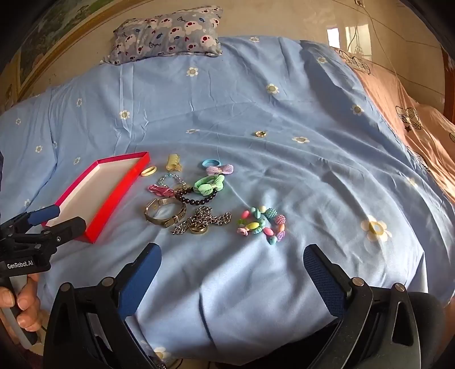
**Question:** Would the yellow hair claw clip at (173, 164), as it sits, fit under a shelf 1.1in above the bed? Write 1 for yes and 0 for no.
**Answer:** 1

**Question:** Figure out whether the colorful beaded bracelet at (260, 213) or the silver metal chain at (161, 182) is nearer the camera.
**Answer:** colorful beaded bracelet

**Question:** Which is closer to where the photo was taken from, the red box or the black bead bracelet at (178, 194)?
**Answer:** black bead bracelet

